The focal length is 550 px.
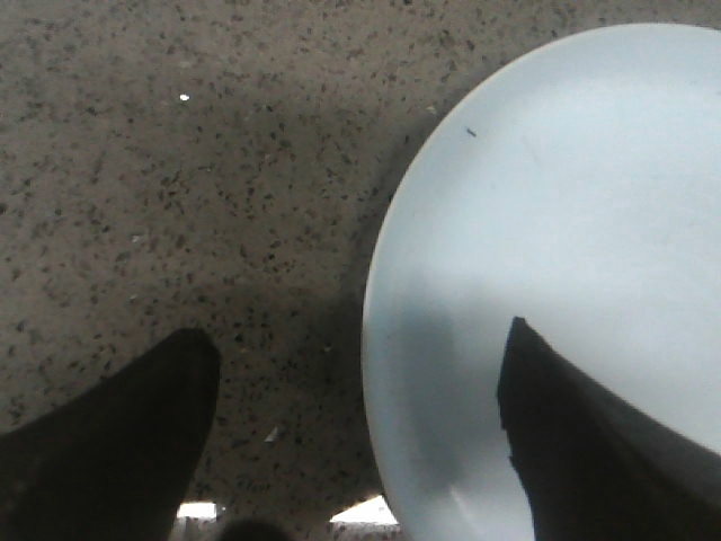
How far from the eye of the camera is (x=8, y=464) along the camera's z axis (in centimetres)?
6.6

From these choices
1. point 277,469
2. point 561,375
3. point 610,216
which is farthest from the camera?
point 610,216

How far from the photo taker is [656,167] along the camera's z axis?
0.180m

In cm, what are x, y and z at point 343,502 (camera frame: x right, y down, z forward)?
(-0.5, 7.0, 15.1)

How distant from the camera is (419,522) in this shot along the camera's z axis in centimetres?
14.0

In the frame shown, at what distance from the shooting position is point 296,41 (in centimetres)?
17.3

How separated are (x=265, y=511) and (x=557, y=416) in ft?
0.300

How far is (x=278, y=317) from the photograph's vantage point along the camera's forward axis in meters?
0.157

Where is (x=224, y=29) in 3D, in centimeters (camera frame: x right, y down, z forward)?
(-4.2, -6.6, 17.0)

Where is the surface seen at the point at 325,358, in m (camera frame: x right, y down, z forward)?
(-0.010, 0.032, 0.157)

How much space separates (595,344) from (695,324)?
0.112ft

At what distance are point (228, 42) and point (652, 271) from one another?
0.491ft

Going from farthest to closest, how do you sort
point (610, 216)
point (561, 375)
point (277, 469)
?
point (610, 216), point (277, 469), point (561, 375)

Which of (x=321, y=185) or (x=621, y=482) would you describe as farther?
(x=321, y=185)

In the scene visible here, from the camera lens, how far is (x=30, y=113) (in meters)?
0.158

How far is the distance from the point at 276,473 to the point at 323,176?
0.278 feet

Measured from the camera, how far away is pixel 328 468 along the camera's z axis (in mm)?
152

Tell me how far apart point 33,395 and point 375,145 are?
0.381 ft

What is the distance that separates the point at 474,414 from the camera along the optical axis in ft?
0.527

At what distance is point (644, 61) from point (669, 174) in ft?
0.123

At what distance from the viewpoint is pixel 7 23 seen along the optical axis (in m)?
0.162

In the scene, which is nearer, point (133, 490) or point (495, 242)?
point (133, 490)

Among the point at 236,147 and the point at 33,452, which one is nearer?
the point at 33,452
